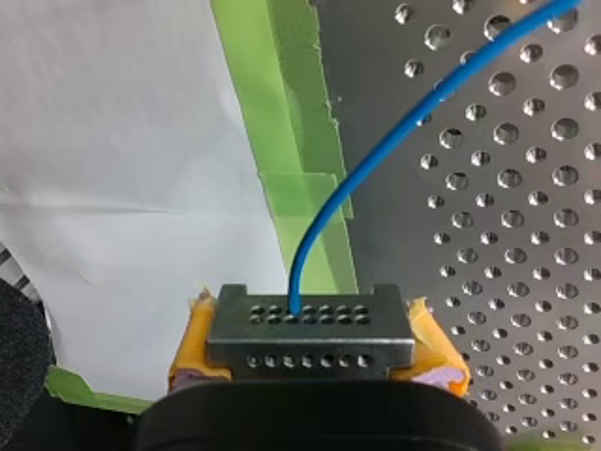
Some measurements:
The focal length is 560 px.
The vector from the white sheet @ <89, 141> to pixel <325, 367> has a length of 9.7 inches.
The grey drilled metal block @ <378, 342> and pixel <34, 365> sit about 16.4 inches from each other.
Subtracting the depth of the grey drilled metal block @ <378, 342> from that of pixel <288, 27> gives 4.3 inches.
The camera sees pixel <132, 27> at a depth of 9.8 inches.
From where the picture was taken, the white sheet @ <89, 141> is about 12.3 inches away.
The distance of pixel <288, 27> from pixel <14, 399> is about 14.4 inches.
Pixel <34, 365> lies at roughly 17.6 inches from the camera.
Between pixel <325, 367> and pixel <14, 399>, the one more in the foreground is pixel <325, 367>.
